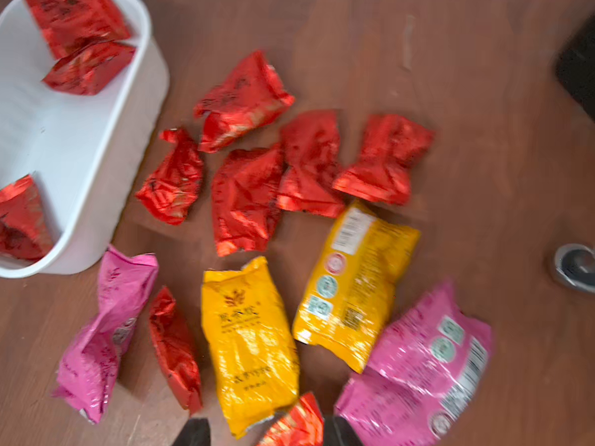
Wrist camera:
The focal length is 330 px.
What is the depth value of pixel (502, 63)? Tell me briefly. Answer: 306 mm or so.
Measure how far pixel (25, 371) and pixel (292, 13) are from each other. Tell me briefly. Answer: It's about 398 mm.
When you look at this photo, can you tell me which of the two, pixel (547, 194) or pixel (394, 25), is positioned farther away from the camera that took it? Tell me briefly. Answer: My answer is pixel (394, 25).
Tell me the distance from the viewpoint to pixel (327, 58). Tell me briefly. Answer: Somewhere near 326 mm.
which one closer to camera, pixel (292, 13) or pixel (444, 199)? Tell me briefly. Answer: Pixel (444, 199), it seems.
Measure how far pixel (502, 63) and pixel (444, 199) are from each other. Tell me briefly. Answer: roughly 123 mm
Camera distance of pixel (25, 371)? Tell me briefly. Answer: Close to 271 mm.
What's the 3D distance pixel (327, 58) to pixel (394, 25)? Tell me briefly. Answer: Best guess: 65 mm.
